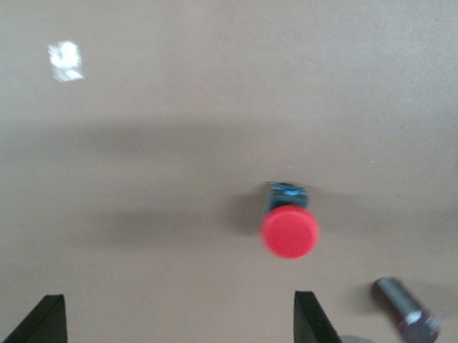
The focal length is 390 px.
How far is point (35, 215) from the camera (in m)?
0.372
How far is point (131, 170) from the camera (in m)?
0.350
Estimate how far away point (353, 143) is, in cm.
32.0
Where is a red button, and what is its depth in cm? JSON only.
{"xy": [290, 229], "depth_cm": 26.4}
